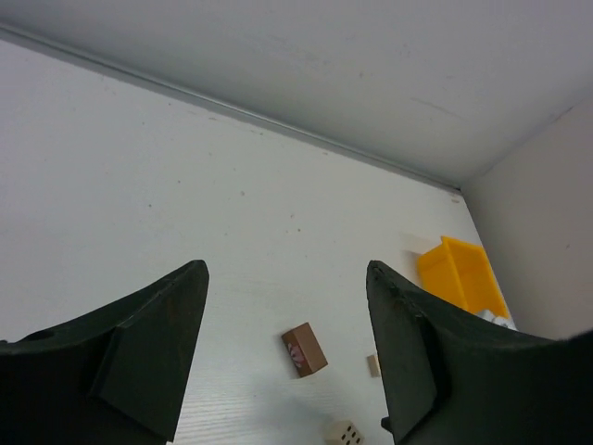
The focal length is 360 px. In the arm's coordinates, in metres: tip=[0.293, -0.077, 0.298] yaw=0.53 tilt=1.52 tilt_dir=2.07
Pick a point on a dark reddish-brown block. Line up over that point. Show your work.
Dark reddish-brown block: pixel (301, 343)
Going straight down, the gripper lands at: (145, 395)
Error right in the picture ≈ 0.160 m
Error up in the picture ≈ 0.069 m
Picture right, in the arm's axes = (cos(yaw), sin(yaw)) = (cos(0.53), sin(0.53)) = (0.863, 0.506)
Picture up, in the arm's axes = (-sin(yaw), cos(yaw)) = (-0.506, 0.863)
Move = error right × picture right + error up × picture up = 0.160 × (0.863, 0.506) + 0.069 × (-0.506, 0.863) = (0.103, 0.141) m
Target = tip + move = (0.293, -0.077) + (0.103, 0.141) = (0.396, 0.064) m
Distance to move = √(0.103² + 0.141²) = 0.175 m
Lined up already (within 0.02 m)? 0.175 ≥ 0.02, so no
